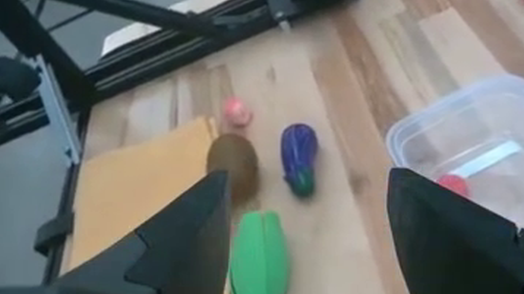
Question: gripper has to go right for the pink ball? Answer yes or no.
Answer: No

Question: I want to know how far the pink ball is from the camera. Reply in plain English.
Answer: Its depth is about 53.1 cm.

